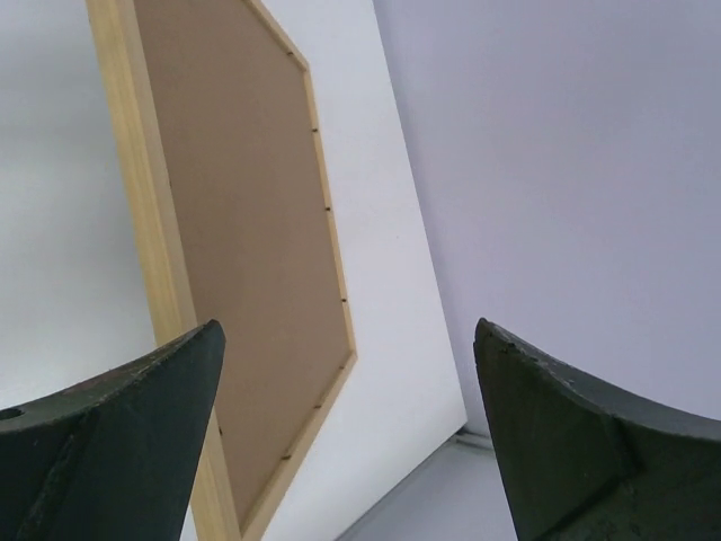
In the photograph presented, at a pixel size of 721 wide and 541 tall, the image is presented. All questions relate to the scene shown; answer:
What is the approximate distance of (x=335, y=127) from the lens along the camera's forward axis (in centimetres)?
62.7

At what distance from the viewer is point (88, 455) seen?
0.073 m

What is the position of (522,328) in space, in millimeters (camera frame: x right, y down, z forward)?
(254, 85, 692)

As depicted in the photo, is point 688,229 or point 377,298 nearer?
point 688,229

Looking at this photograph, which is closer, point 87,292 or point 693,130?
point 87,292

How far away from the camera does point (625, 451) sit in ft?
0.223

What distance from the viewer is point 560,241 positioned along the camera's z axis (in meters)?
0.610

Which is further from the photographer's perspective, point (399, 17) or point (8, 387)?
point (399, 17)

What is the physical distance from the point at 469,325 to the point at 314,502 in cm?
37.6

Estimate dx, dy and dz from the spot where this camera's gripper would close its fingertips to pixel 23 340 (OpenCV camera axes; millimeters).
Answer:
(-290, 38, 230)

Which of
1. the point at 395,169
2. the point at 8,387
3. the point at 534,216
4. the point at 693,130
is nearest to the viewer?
the point at 8,387

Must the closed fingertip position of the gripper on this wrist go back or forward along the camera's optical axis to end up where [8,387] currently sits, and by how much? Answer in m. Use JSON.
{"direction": "forward", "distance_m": 0.223}

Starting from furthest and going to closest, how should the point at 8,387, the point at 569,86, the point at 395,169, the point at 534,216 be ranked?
the point at 395,169
the point at 534,216
the point at 569,86
the point at 8,387

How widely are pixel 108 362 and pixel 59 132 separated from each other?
219 mm

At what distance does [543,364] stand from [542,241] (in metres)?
0.566

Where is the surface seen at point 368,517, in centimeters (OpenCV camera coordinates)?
(1.3, 36.1, 64.9)

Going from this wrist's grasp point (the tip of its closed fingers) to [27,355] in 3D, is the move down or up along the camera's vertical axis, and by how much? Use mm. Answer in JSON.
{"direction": "down", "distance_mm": 51}

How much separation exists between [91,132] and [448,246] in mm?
529

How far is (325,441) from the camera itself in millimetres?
589

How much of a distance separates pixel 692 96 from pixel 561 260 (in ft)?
0.784

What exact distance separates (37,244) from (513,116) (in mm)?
576

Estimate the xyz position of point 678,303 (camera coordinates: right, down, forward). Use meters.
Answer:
(0.387, 0.036, 0.530)

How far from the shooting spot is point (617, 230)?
1.821ft

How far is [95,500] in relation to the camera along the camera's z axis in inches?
2.97

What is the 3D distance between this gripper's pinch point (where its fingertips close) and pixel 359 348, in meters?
0.496

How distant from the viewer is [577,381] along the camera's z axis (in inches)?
3.86

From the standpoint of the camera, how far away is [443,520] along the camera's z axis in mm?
659
